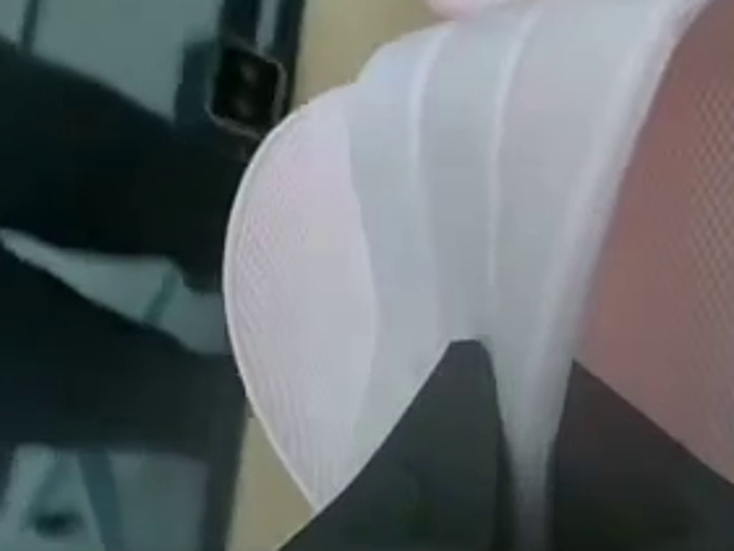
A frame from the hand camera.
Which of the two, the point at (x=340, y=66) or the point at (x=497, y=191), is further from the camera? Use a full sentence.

Of the point at (x=340, y=66) and the point at (x=497, y=191), the one with the larger depth is the point at (x=340, y=66).

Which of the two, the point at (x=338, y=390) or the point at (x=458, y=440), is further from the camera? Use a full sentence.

Of the point at (x=338, y=390) and the point at (x=458, y=440), the one with the larger depth is the point at (x=338, y=390).

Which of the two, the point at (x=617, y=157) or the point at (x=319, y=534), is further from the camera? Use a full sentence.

Of the point at (x=617, y=157) and the point at (x=319, y=534), the one with the larger depth is the point at (x=617, y=157).

